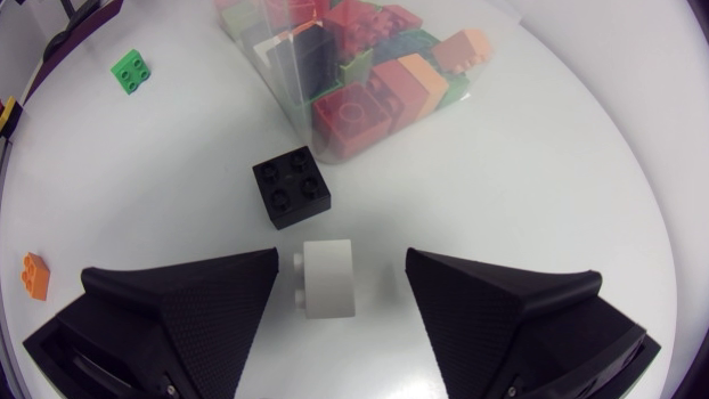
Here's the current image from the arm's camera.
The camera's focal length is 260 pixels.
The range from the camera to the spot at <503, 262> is 13.6 centimetres.
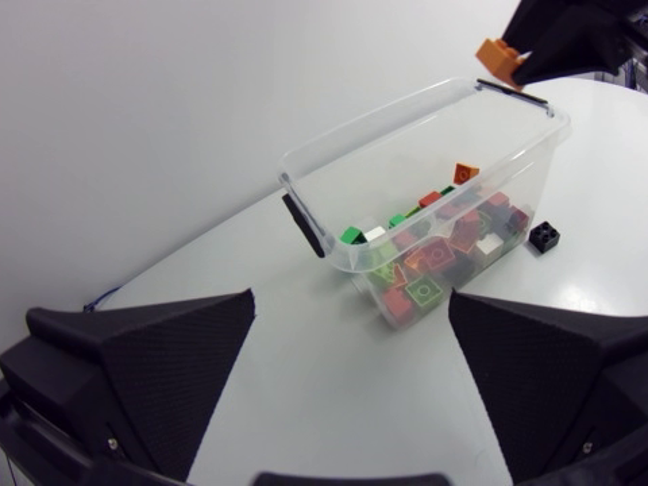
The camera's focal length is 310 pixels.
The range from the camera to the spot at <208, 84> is 44.7 centimetres.
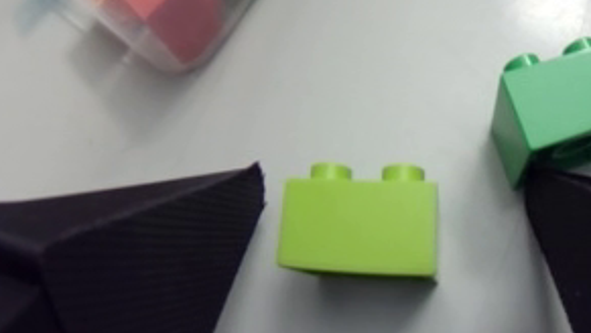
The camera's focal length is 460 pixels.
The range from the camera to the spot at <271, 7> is 15.2 centimetres.
